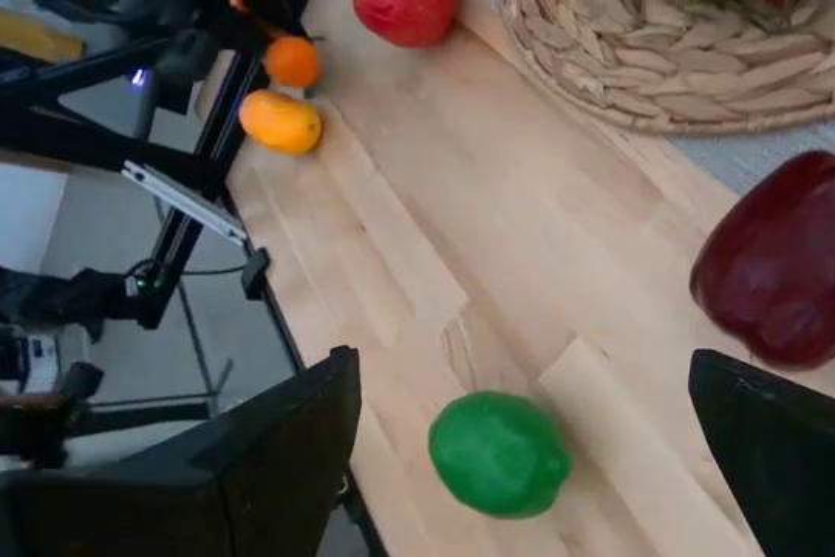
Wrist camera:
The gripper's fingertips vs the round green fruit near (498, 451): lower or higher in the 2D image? higher
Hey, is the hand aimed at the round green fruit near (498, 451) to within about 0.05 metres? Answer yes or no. no
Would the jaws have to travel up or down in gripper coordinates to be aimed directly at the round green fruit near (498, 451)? down
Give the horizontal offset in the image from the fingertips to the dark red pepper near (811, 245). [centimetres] 10.7 centimetres right
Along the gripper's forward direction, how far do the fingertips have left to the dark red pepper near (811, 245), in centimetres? approximately 7.8 centimetres
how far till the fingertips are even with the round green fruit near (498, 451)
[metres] approximately 0.120 metres
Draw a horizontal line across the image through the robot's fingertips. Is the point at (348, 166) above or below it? above
